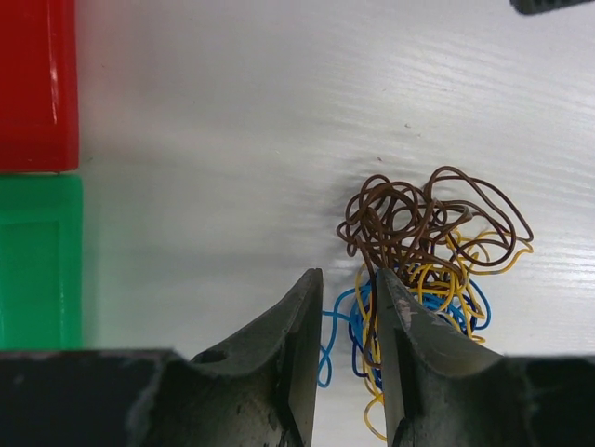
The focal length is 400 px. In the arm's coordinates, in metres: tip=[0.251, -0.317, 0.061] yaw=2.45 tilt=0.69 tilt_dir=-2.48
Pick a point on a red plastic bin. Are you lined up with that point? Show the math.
Red plastic bin: at (15, 51)
Spot straight below the gripper: (330, 240)
Error right in the picture ≈ -0.102 m
Error up in the picture ≈ 0.076 m
Picture right, in the arm's axes = (cos(yaw), sin(yaw)) = (cos(2.45), sin(2.45)) = (-0.770, 0.638)
Picture up, in the arm's axes = (-sin(yaw), cos(yaw)) = (-0.638, -0.770)
Move = error right · picture right + error up · picture up = -0.102 · (-0.770, 0.638) + 0.076 · (-0.638, -0.770) = (0.030, -0.124) m
Goal = tip + move = (0.251, -0.317) + (0.030, -0.124) = (0.281, -0.441) m
Distance to move = √(0.030² + (-0.124)²) = 0.128 m
Lined up (within 0.02 m)? 0.128 ≥ 0.02, so no
